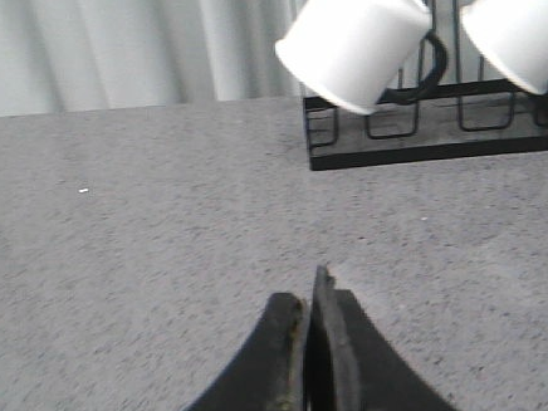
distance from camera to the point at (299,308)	11 cm
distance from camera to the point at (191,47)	66 cm
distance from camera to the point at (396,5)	42 cm
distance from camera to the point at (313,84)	46 cm
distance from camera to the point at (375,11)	43 cm
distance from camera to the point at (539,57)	45 cm
